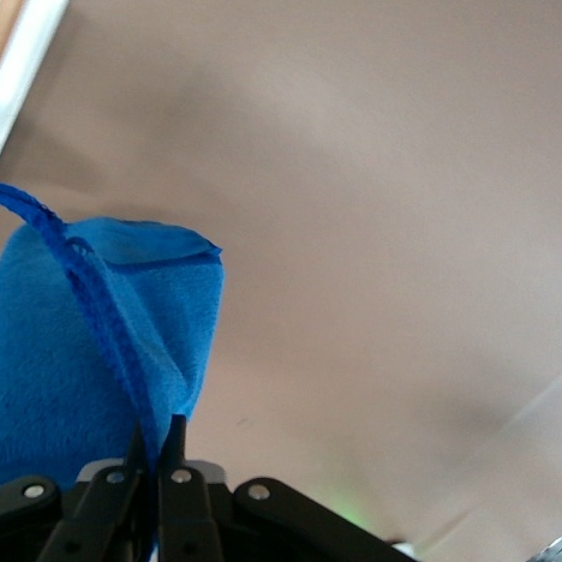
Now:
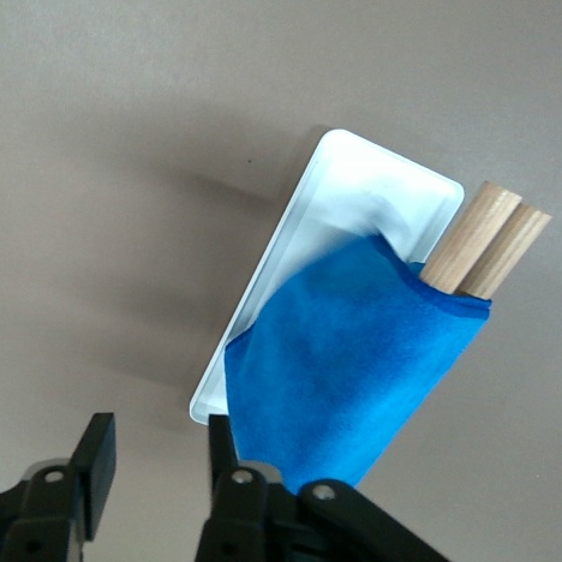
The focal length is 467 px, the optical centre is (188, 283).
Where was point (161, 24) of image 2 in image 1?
out of view
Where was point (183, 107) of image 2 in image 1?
out of view
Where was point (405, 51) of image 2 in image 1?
out of view
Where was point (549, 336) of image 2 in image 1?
[170, 156]
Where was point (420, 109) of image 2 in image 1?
out of view
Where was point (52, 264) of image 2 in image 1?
out of view
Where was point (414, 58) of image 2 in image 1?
out of view
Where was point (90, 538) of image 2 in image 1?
on the gripper
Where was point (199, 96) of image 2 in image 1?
out of view
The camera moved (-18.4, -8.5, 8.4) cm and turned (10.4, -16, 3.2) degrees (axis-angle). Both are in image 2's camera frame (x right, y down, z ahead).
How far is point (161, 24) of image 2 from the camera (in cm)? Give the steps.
Match in image 1: out of view, so can't triangulate
Estimated depth ~ 27.8 cm
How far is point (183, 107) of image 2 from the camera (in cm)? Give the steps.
Match in image 1: out of view, so can't triangulate
Estimated depth ~ 29.6 cm
